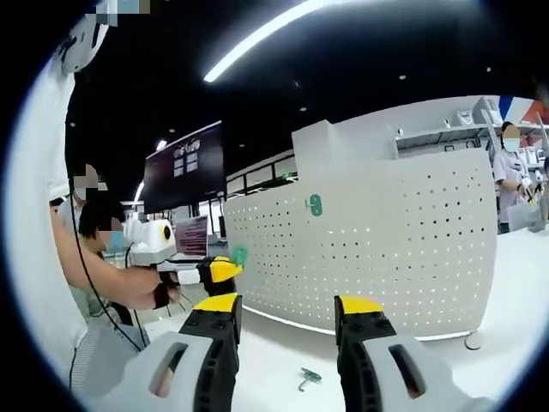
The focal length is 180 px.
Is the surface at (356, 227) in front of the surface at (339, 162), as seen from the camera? Yep
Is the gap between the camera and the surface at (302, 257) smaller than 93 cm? Yep
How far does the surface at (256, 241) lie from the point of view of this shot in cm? 49.4 cm
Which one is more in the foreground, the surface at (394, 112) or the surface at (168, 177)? The surface at (168, 177)
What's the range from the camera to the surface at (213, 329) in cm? 6.4 cm
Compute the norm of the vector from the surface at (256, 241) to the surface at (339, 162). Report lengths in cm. 258.6 cm
